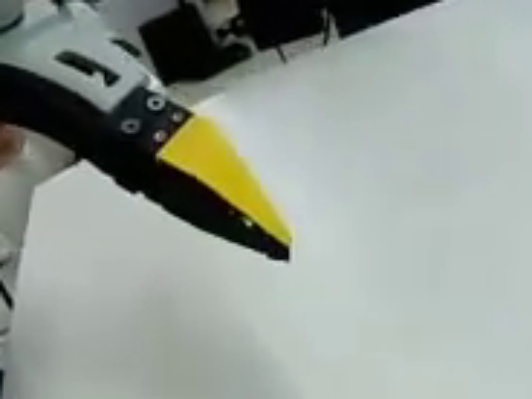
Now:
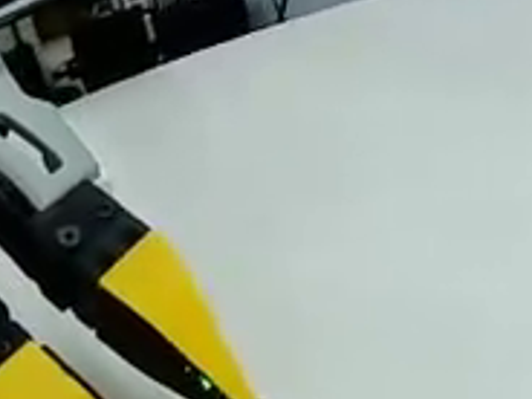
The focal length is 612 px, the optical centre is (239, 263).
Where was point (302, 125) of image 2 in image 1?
out of view
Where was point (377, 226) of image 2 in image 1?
out of view
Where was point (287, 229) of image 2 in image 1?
out of view
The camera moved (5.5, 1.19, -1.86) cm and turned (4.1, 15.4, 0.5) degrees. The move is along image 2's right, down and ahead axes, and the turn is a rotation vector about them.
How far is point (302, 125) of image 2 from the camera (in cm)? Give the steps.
In image 1: out of view, so can't triangulate
Estimated depth ≈ 34.9 cm
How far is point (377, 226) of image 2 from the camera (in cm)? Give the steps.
In image 1: out of view, so can't triangulate
Estimated depth ≈ 23.5 cm
